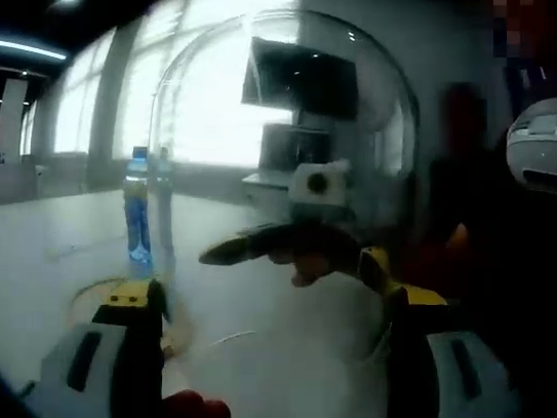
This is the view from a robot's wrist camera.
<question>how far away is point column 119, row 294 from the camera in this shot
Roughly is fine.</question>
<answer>Approximately 7 centimetres</answer>
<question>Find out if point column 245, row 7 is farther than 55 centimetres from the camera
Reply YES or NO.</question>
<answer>YES</answer>
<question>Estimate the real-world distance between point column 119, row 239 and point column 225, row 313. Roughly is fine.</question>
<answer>Approximately 39 centimetres</answer>
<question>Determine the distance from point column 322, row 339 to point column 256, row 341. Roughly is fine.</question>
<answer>Approximately 8 centimetres</answer>
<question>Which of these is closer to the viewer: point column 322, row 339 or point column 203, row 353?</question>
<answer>Point column 203, row 353</answer>
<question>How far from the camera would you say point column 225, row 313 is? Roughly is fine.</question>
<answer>Approximately 27 centimetres</answer>
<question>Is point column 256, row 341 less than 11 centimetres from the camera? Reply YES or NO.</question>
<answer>NO</answer>
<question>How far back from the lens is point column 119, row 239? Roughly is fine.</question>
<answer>Approximately 45 centimetres</answer>
